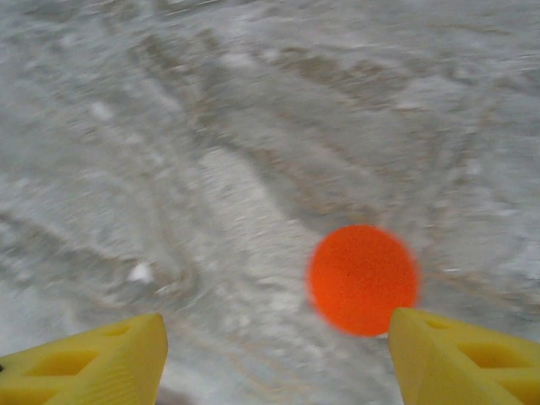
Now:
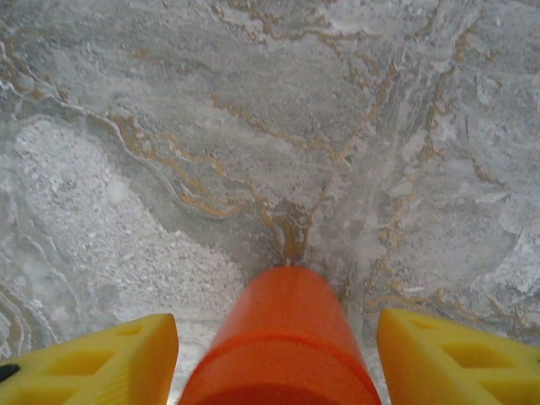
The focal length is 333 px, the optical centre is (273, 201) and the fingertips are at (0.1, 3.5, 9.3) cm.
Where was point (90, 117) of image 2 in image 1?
[247, 149]
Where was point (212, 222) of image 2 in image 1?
[316, 215]
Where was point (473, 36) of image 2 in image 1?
[492, 112]
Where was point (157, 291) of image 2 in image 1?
[277, 256]
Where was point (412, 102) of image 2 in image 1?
[450, 150]
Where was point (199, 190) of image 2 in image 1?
[310, 195]
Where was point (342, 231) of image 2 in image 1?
[401, 227]
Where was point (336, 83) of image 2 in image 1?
[402, 136]
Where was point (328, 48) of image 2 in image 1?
[398, 116]
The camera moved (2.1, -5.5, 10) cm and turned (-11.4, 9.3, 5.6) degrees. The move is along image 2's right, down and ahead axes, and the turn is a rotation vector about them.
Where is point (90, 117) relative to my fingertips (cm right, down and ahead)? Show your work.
Match in image 1: (247, 149)
Lens distortion: small
Corrected for the turn = (247, 149) rotated by (11.4, -9.3, -5.6) degrees = (180, 81)
Shift in x = 180 - 90 = 90 px
Pixels from centre = 180 - 273 = -93 px
Depth = (focal length * move right - pixels from centre * move ahead) / shift = (333 * 2.1 - (-93) * 10) / 90 = (699.3 - (-930)) / 90 = 1629.3 / 90 = 18.1 cm
Right of the camera = (x - centre x) * depth / focal length = (90 - 273) * 18.1 / 333 = -9.9 cm
Down from the camera = (y - centre y) * depth / focal length = (117 - 201) * 18.1 / 333 = -4.6 cm
Offset = (right, down, depth) - fingertips = (-9.9, -4.6, 18.1) - (0.1, 3.5, 9.3) = (-10.0, -8.1, 8.8) cm
Would closing now pinch that exact spot? no
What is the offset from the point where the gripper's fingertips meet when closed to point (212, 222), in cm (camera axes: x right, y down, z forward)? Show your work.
Match in image 1: (316, 215)
Lens distortion: small
Corrected for the turn = (316, 215) rotated by (11.4, -9.3, -5.6) degrees = (260, 147)
Shift in y = 147 - 222 = -75 px
Pixels from centre = 147 - 201 = -54 px
Depth = (focal length * move down - pixels from centre * move ahead) / shift = (333 * (-5.5) - (-54) * 10) / (-75) = (-1831.5 - (-540)) / (-75) = -1291.5 / (-75) = 17.2 cm
Right of the camera = (x - centre x) * depth / focal length = (212 - 273) * 17.2 / 333 = -3.2 cm
Down from the camera = (y - centre y) * depth / focal length = (222 - 201) * 17.2 / 333 = 1.1 cm
Offset = (right, down, depth) - fingertips = (-3.2, 1.1, 17.2) - (0.1, 3.5, 9.3) = (-3.3, -2.4, 7.9) cm
Would closing now pinch that exact spot? no
